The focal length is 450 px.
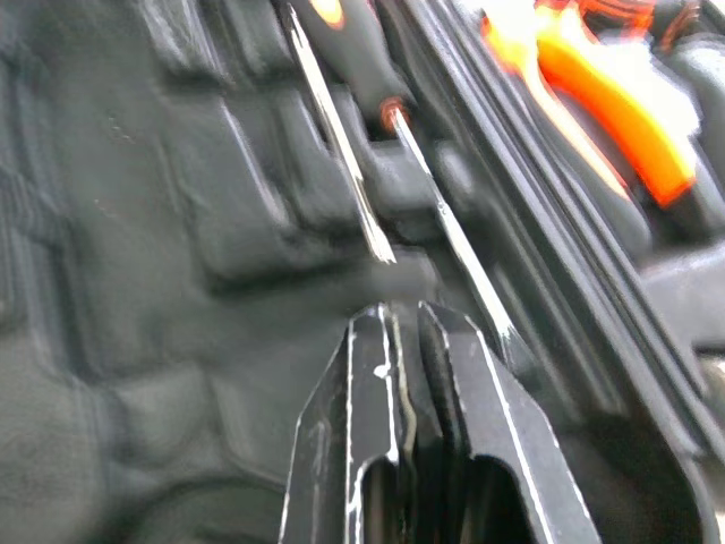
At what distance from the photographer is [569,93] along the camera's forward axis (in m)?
0.17

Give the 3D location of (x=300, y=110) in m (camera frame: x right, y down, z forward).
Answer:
(-0.017, -0.050, 0.135)

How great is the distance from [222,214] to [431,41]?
91 mm

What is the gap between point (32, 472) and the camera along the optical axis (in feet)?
0.27

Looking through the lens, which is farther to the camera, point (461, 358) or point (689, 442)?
point (689, 442)

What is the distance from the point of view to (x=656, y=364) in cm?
10.1

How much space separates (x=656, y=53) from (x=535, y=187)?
11.2 cm

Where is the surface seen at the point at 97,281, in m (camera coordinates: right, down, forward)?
(-0.064, 0.002, 0.110)

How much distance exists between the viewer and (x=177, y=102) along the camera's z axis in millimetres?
124

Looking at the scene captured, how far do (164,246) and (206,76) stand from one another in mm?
55

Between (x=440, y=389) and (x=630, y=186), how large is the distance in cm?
12.3

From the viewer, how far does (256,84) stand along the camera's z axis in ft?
0.46

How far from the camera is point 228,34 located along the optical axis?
146 millimetres

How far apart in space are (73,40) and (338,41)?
3.18 inches

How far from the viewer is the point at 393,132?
13.8 centimetres

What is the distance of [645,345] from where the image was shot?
0.337 ft

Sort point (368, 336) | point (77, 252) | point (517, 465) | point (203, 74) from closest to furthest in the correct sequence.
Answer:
point (517, 465) < point (368, 336) < point (77, 252) < point (203, 74)

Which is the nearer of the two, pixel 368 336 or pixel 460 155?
pixel 368 336

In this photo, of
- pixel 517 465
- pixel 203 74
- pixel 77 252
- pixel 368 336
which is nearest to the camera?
pixel 517 465

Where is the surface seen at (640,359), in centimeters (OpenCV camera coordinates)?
(6.5, 1.9, 10.1)

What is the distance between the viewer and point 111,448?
84 mm

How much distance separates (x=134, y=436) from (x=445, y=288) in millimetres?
77
